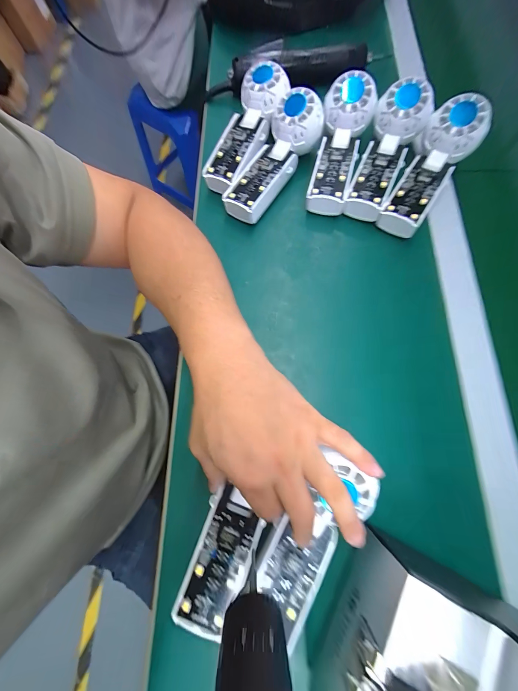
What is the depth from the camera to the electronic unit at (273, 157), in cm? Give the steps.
Opposite edges: (315, 92), (238, 220)
Actual size across the view ~ 19.7 cm
Apparent size = sqrt((315 - 238)**2 + (220 - 92)**2) = 149 px
Focal length ~ 250 px
Distance = focal length * actual size / apparent size = 250 * 19.7 / 149 = 33.1 cm
